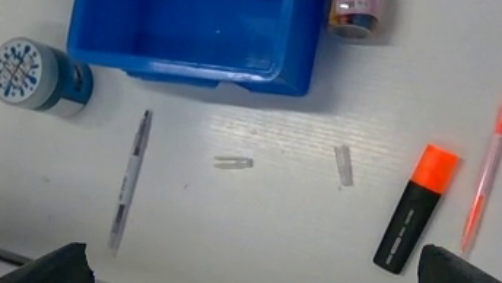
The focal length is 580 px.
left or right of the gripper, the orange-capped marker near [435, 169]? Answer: right
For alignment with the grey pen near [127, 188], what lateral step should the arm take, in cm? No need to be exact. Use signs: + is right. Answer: -14
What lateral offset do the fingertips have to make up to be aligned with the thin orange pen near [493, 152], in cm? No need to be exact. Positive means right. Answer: +17
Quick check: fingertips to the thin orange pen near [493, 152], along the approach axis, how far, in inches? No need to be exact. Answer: 9
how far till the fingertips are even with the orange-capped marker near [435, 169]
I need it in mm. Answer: 212
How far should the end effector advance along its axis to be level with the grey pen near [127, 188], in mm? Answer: 271
